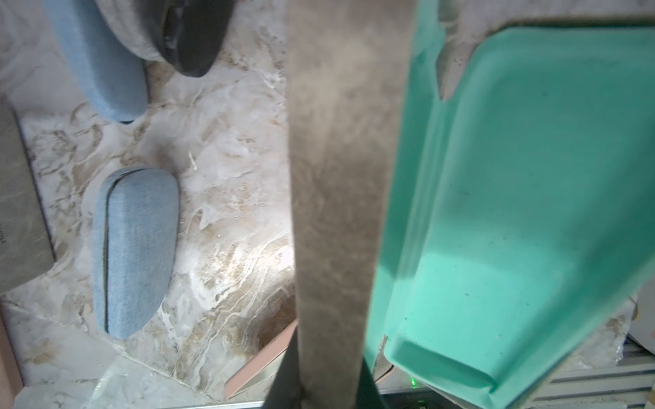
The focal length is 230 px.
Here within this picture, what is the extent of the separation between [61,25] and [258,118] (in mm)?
130

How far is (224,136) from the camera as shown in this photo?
8.77 inches

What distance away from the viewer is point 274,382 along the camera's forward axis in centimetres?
6.6

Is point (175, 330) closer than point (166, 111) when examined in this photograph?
No

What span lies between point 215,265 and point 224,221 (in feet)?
0.17

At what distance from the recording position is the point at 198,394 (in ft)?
1.02

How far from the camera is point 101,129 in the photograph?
0.715 ft

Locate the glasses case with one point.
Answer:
(517, 212)

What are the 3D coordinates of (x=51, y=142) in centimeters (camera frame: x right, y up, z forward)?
(-26.7, 5.6, 22.0)

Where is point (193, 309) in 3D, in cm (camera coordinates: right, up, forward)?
(-16.0, -11.6, 27.5)

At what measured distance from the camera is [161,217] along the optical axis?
0.690ft

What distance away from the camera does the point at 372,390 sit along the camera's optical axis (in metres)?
0.06

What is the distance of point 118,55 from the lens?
0.17m

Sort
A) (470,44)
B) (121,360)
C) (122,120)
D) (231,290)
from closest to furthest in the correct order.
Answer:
1. (122,120)
2. (470,44)
3. (231,290)
4. (121,360)

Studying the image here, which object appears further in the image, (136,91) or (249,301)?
(249,301)

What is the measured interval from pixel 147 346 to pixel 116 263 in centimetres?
16.3

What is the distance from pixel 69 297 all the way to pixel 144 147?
201 mm

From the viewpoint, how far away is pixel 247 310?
277 mm
